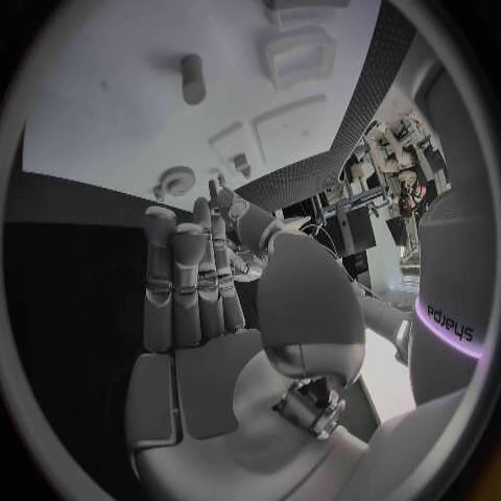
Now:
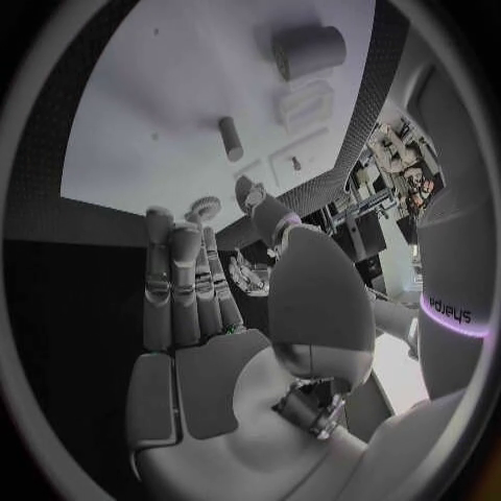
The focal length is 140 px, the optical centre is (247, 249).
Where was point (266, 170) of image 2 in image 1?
[249, 139]
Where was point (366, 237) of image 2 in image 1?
[356, 232]
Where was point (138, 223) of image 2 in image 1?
[102, 198]
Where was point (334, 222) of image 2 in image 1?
[324, 214]
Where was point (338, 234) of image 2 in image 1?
[328, 225]
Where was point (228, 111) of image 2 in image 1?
[197, 50]
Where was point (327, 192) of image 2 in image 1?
[320, 178]
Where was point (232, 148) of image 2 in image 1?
[189, 83]
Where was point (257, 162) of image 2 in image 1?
[237, 125]
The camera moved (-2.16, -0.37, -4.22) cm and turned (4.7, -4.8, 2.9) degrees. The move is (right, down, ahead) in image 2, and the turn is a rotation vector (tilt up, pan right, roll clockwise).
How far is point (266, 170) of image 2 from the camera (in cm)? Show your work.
Same point in image 1: (249, 139)
Lens distortion: too large to triangulate
Depth by eye ≈ 24.0 cm
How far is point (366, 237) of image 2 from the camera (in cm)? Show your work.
Same point in image 1: (356, 232)
Lens distortion: too large to triangulate
Depth by eye ≈ 97.0 cm
